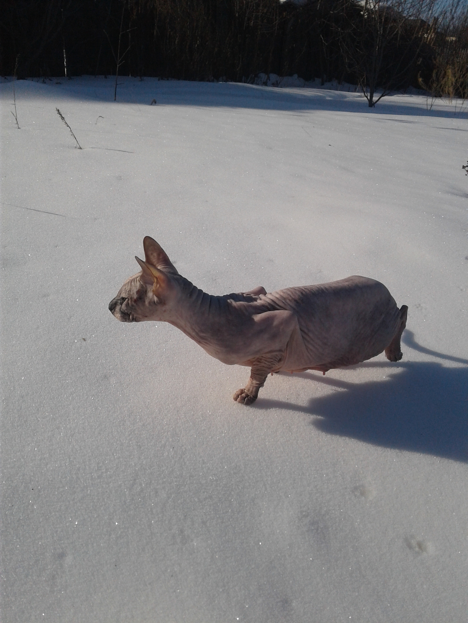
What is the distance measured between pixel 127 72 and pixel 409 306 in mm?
8332

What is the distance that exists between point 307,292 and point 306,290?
0.01 metres

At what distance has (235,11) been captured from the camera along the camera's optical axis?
9.20 metres

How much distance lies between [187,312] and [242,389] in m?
0.40

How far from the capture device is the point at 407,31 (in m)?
11.0

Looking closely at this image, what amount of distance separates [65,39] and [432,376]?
343 inches

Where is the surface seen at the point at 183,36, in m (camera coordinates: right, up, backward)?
(-0.87, 4.73, -8.03)

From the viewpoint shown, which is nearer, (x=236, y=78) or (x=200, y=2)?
(x=200, y=2)

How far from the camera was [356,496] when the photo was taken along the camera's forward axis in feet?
4.73

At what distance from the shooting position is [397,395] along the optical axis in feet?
5.98

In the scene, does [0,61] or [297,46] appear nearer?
[0,61]

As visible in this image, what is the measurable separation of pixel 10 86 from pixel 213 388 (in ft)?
17.3

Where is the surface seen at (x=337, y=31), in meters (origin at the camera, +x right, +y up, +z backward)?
(2.47, 6.70, -11.19)

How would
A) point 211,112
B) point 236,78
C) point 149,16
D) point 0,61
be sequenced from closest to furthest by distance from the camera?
point 211,112 → point 0,61 → point 149,16 → point 236,78

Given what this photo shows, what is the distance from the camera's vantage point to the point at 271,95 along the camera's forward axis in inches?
291

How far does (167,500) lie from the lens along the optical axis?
140 centimetres

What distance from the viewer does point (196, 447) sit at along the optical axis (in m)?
1.58

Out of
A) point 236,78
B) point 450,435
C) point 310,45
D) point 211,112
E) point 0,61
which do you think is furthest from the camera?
point 310,45

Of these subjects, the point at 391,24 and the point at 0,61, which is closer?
the point at 0,61

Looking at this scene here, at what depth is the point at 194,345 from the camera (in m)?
2.02

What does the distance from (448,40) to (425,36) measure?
122 cm

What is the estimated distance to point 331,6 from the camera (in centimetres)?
1116

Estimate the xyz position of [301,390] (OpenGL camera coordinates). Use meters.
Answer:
(0.27, -0.32, -1.86)
